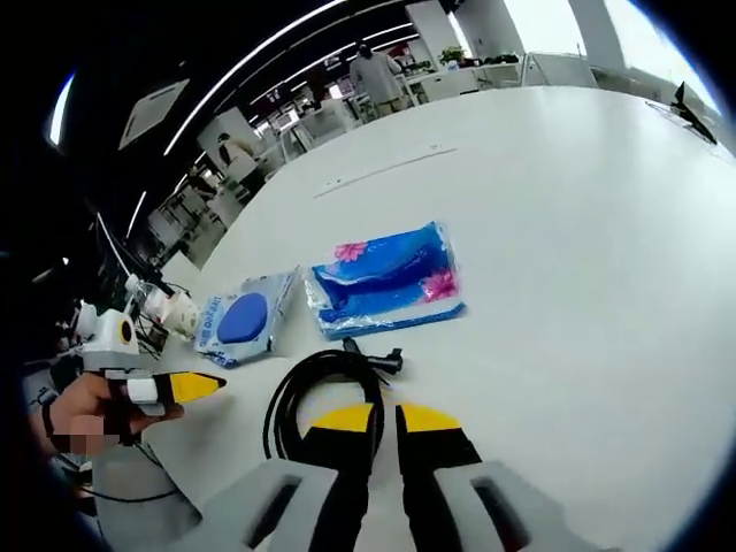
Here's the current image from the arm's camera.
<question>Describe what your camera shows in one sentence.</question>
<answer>A gripper with yellow-tipped jaws is over a white table holding two soft packs and a coiled black cable, with a hand at the left and an office with people in the background.</answer>
<question>Please determine how far apart the surface at [573, 269] and the wipes pack at [239, 321] are. Reply in plain English.</question>
<answer>Somewhere around 366 millimetres.</answer>
<question>how far is it the surface at [350, 110] to the surface at [393, 274]
Reply in plain English.</question>
<answer>About 2815 millimetres apart.</answer>
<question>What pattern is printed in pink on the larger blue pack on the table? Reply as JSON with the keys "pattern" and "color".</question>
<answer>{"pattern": "flowers", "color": "pink"}</answer>
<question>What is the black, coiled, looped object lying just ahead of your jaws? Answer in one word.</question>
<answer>Cable</answer>
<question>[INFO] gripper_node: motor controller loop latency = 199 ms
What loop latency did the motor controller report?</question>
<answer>It reported 199 ms.</answer>
<question>Seen from the camera, which is farther off, the surface at [192, 359] or the surface at [350, 110]? Reply in plain English.</question>
<answer>That would be the surface at [350, 110].</answer>
